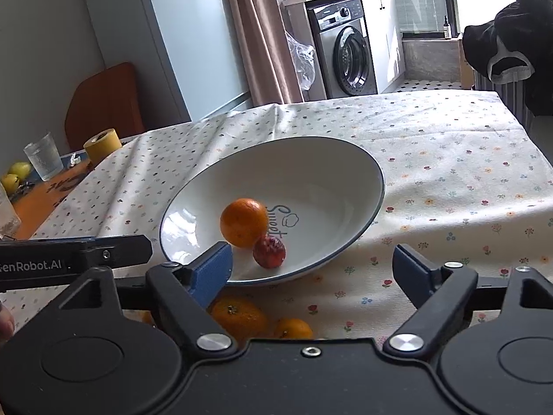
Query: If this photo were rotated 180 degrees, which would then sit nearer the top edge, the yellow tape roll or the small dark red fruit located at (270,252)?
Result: The small dark red fruit.
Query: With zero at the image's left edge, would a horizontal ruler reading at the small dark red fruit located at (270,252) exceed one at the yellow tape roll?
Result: Yes.
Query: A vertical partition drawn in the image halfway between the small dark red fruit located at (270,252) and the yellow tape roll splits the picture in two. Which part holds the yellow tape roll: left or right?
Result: Left.
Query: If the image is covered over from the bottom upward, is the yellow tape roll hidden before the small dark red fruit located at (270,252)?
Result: No.
